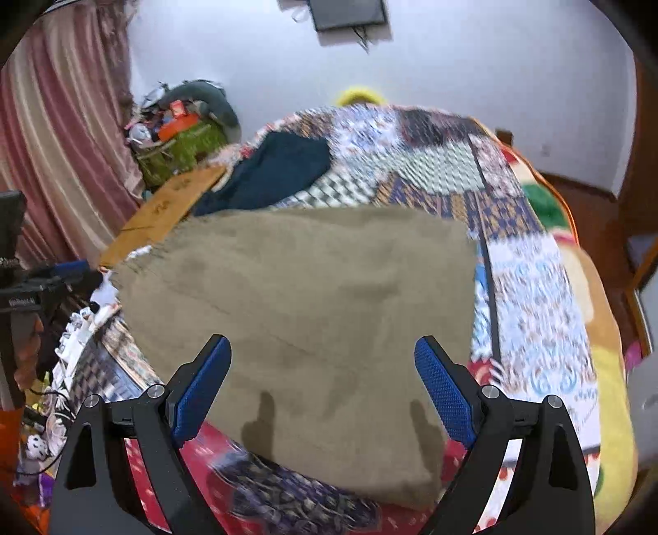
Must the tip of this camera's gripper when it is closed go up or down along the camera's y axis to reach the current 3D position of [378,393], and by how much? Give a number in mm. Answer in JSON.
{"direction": "down", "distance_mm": 46}

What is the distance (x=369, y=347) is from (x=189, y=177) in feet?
3.187

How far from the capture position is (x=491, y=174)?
0.392m

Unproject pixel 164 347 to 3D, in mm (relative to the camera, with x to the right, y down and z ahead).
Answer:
(-121, 57, 163)

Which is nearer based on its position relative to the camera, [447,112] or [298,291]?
[298,291]

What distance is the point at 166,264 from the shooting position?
0.244 metres

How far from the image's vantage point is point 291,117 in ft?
2.463

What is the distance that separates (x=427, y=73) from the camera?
39.58 inches

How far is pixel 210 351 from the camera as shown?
94 millimetres

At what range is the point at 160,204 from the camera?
0.755 m

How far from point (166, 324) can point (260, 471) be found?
13.6 centimetres

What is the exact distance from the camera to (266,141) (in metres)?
0.587

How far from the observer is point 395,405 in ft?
0.496

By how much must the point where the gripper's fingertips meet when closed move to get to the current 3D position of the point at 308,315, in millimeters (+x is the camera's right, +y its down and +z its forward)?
(-11, -4, 63)

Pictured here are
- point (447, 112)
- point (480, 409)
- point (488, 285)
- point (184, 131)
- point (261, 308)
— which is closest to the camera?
point (480, 409)

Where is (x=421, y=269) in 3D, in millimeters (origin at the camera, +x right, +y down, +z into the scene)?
(104, -4, 252)

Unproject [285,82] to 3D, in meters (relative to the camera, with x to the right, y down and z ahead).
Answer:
(-0.227, -1.184, 1.250)

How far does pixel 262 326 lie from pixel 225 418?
0.073 meters

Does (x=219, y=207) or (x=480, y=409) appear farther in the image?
(x=219, y=207)

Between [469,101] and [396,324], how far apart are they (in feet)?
5.121

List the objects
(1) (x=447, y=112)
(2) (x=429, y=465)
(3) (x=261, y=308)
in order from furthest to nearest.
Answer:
1. (1) (x=447, y=112)
2. (3) (x=261, y=308)
3. (2) (x=429, y=465)

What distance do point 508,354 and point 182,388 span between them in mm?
239

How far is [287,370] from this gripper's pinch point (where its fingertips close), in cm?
5.2

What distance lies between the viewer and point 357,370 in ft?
0.552

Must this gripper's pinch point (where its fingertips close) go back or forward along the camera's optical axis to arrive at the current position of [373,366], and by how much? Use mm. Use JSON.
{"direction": "forward", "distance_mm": 43}

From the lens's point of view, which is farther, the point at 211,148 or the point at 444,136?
the point at 211,148

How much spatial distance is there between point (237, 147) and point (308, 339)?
3.699 ft
